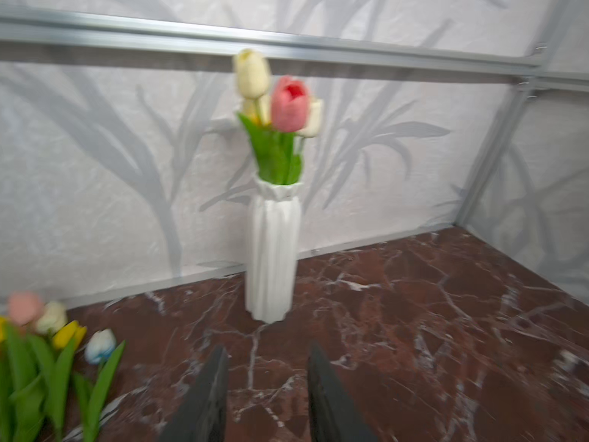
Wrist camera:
Is the vase at 274,211 within 1.1 inches of the gripper's line of approach? Write 1 for yes and 0 for no.
Answer:
0
Tell me how to nudge the arm so it's aiming right at the pink tulip at 289,99.
Answer:
right: 0.8 inches, up: 2.8 inches
What move in the plane perpendicular to the gripper's axis makes the tool tip face the white tulip at 251,68 head-on?
Answer:
left: 0.4 inches, up: 3.7 inches
